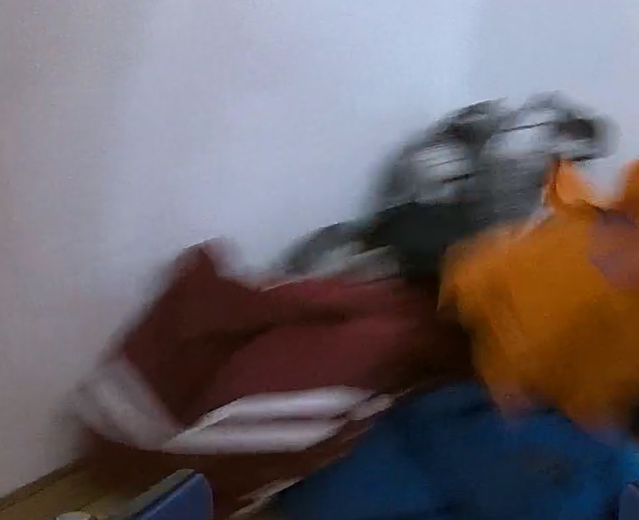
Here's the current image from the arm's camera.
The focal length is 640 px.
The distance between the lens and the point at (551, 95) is 780 millimeters.
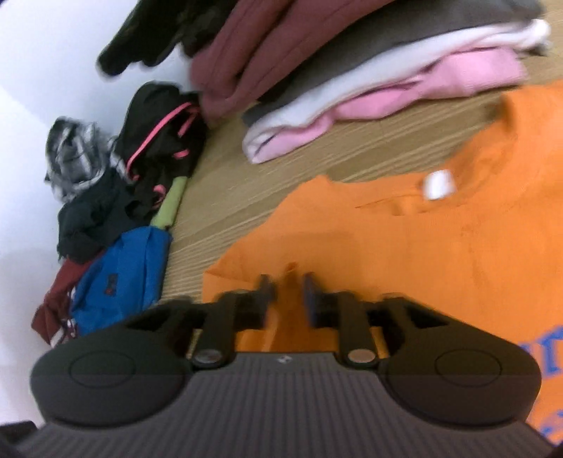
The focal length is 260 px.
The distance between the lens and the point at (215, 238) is 288 millimeters.
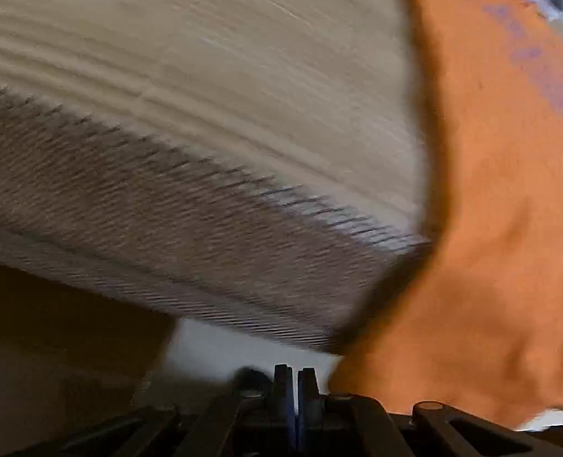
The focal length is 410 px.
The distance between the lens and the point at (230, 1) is 123 millimeters.
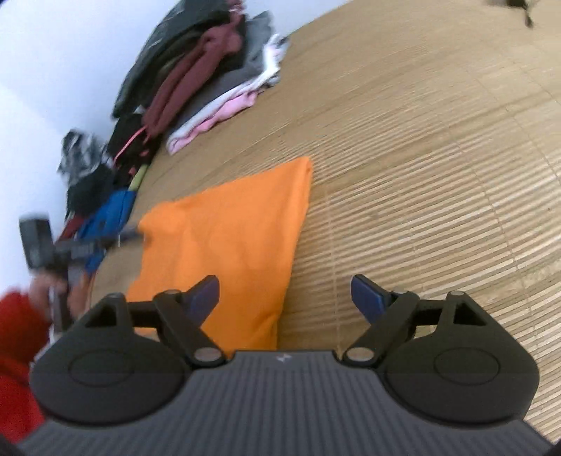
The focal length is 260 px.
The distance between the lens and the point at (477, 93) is 145 millimeters.
